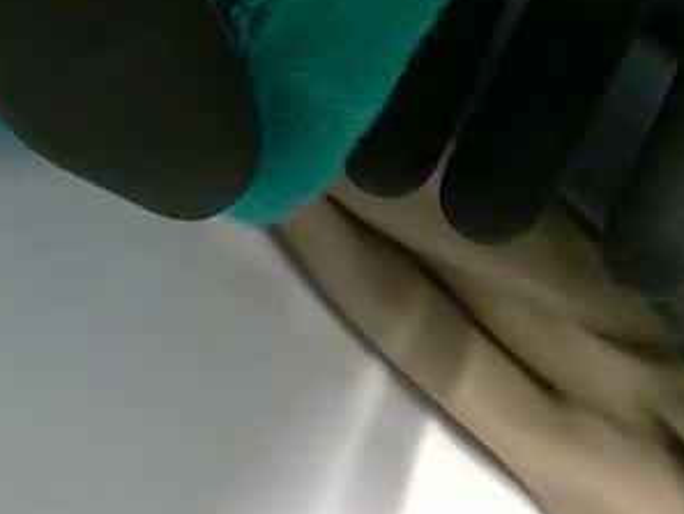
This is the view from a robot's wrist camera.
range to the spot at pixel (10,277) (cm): 16.2
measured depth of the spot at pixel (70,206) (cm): 17.7
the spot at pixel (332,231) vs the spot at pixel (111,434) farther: spot at pixel (332,231)
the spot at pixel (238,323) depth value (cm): 19.1
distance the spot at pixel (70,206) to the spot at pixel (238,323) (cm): 4.1
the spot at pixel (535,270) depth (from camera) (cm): 21.2
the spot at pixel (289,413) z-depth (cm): 18.6
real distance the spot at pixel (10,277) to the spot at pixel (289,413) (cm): 6.0
